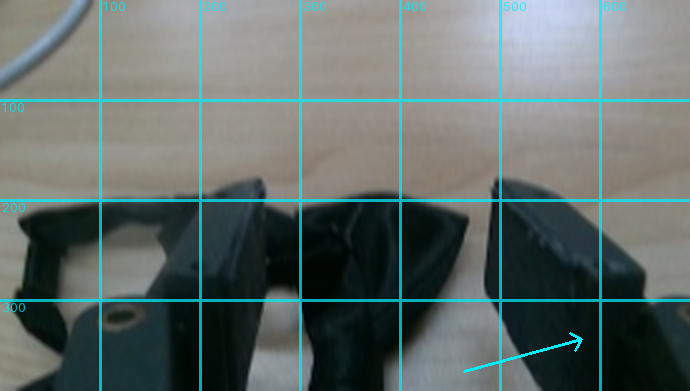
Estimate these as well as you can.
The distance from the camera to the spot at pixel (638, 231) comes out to 140 mm.
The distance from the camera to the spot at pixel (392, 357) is 133 mm.
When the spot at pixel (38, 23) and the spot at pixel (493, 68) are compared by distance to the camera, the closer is the spot at pixel (493, 68).
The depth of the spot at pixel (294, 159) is 173 mm.
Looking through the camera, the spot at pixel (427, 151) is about 166 mm away.
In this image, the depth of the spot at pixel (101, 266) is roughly 163 mm.
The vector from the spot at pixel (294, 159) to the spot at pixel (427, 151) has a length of 42 mm.
